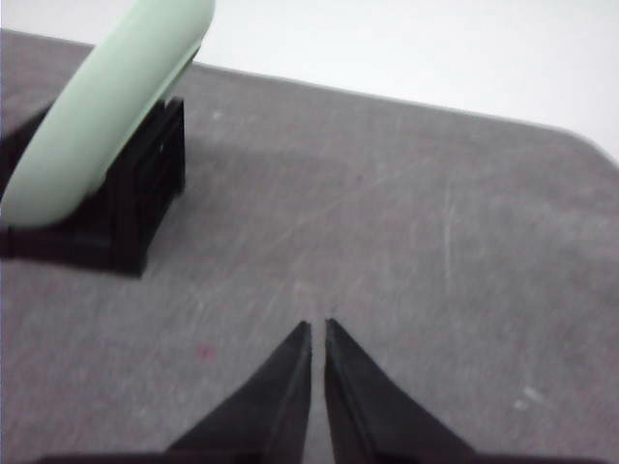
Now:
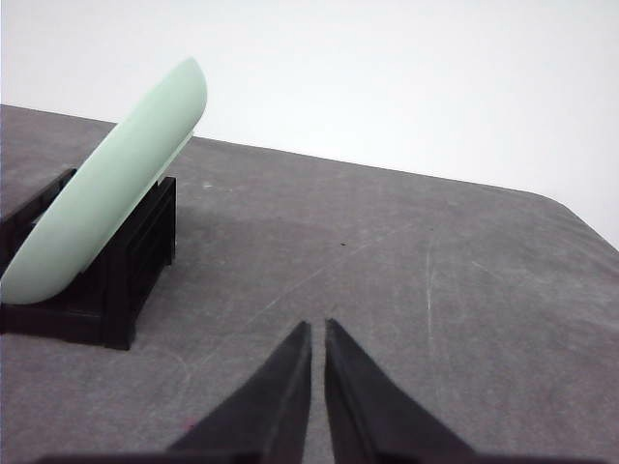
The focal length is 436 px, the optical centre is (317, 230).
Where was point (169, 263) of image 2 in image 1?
[180, 192]
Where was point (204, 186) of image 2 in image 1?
[214, 115]
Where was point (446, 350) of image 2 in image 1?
[464, 285]
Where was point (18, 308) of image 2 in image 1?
[25, 233]
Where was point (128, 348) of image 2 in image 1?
[139, 276]
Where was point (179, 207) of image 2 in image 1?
[188, 136]
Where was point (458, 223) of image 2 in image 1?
[480, 159]
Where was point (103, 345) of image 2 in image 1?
[114, 272]
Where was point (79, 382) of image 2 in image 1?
[91, 307]
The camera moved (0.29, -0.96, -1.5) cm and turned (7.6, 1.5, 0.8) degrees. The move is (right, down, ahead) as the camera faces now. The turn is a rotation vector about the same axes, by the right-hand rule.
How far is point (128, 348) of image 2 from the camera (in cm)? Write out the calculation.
Match in image 1: (139, 276)
Lens distortion: small
With the camera's turn undone = (139, 276) rotated by (-7.6, -1.5, -0.8) degrees = (122, 339)
Parallax in y = 339 - 348 = -9 px, too small to triangulate
Estimated depth ≈ 29.0 cm
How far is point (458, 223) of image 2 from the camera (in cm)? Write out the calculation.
Match in image 1: (480, 159)
Lens distortion: small
With the camera's turn undone = (480, 159) rotated by (-7.6, -1.5, -0.8) degrees = (465, 216)
Parallax in x = 465 - 458 = 7 px, too small to triangulate
Estimated depth ≈ 57.9 cm
